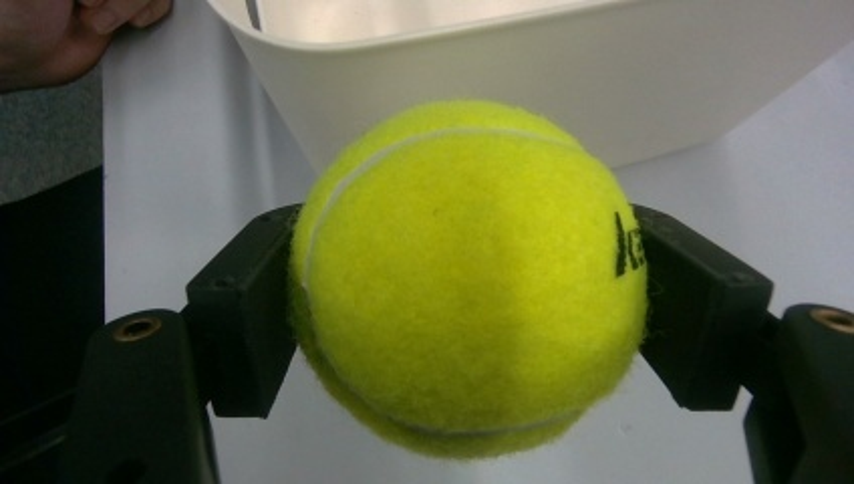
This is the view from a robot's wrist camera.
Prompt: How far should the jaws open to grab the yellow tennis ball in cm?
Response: 6.8cm

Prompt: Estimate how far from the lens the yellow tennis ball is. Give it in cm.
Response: 7.2cm

